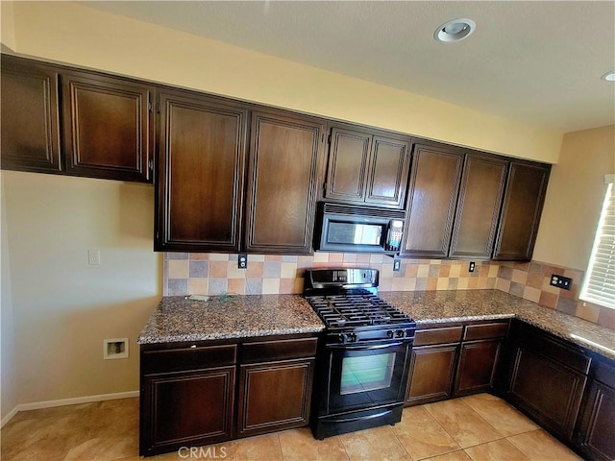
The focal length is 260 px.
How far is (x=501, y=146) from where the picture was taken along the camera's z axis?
94.6 inches

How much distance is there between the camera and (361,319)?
1.90 m

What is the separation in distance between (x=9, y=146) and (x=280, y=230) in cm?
159

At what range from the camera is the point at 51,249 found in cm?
183

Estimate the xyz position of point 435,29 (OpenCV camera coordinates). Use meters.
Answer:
(0.66, -1.03, 1.32)

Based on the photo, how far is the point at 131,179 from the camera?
159 centimetres

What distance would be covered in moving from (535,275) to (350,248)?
86.6 inches

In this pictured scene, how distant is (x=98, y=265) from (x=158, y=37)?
5.28ft

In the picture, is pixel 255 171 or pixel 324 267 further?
pixel 324 267

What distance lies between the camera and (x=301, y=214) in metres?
1.95

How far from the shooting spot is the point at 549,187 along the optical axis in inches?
106

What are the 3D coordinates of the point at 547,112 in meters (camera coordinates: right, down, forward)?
(2.04, -1.00, 2.19)

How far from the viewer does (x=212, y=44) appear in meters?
1.59

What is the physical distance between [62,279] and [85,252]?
248 millimetres

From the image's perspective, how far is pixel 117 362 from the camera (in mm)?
2068

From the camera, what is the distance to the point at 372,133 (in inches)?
79.7

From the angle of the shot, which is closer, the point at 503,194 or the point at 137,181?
the point at 137,181

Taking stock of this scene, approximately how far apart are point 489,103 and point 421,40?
111cm

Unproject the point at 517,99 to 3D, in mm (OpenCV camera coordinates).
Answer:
(1634, -1021, 2004)

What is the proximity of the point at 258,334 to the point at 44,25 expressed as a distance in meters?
2.04

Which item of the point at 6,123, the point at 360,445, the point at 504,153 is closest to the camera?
the point at 6,123

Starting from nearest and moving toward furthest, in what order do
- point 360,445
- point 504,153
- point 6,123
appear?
point 6,123
point 360,445
point 504,153

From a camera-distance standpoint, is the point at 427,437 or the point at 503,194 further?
the point at 503,194
